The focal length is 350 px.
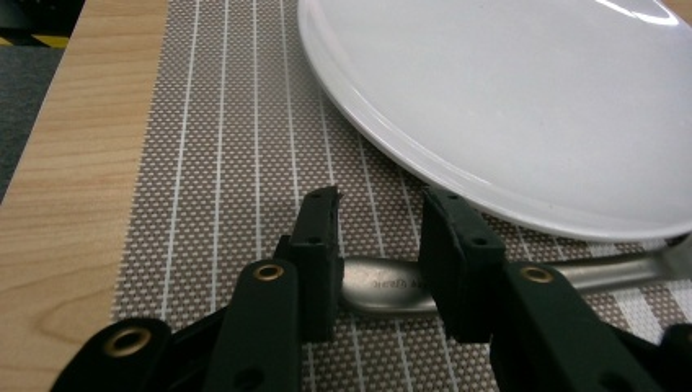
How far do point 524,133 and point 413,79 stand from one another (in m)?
0.051

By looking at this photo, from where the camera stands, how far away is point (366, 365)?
9.6 cm

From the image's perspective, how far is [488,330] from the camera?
7.3 centimetres

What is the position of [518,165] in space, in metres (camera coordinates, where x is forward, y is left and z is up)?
(0.135, -0.066, 0.012)

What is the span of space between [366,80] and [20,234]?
125 millimetres

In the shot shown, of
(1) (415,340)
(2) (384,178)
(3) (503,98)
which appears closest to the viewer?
(1) (415,340)

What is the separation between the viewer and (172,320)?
0.311ft

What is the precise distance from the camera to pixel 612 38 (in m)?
0.188

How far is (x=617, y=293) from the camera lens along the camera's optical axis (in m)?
0.109

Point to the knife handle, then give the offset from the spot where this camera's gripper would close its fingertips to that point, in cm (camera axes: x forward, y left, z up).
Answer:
(384, 286), offset (-2.4, 0.1, -1.6)

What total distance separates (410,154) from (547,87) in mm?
96

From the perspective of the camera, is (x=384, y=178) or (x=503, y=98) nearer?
(x=384, y=178)

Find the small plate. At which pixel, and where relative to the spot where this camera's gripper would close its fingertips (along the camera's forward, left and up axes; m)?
(529, 105), offset (0.042, -0.070, 0.047)

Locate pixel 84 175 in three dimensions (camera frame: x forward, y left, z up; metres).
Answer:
(0.113, 0.084, 0.007)

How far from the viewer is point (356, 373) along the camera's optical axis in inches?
3.75

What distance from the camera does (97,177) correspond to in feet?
0.372

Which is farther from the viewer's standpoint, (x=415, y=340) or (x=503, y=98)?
(x=503, y=98)

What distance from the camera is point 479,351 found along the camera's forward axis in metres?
0.102

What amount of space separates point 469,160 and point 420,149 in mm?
29
